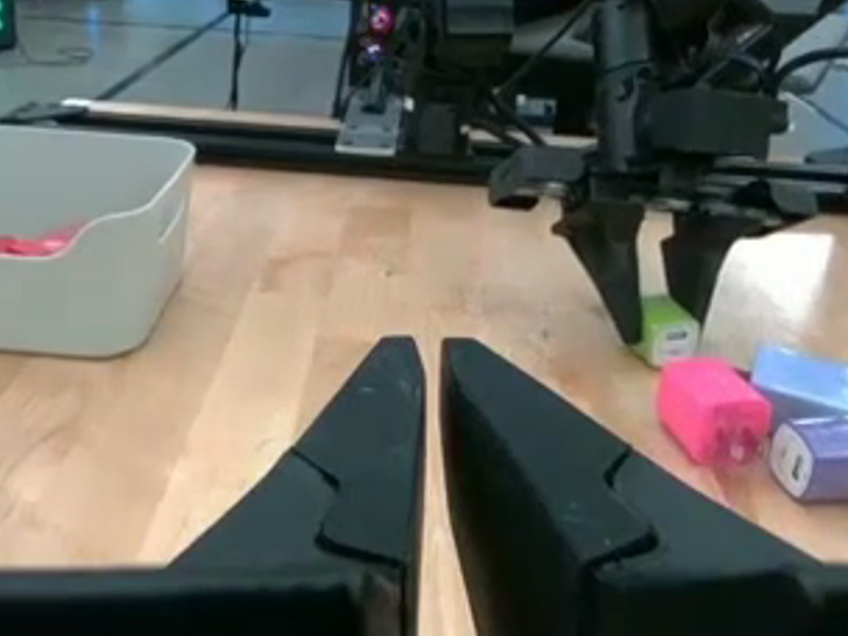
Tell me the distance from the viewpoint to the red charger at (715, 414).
16.5 inches
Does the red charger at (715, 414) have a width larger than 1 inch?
yes
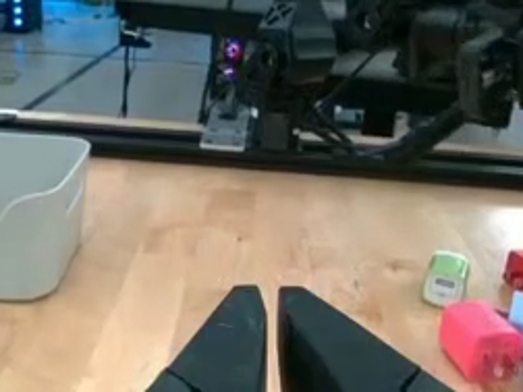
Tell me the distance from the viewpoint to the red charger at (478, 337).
16.4 inches
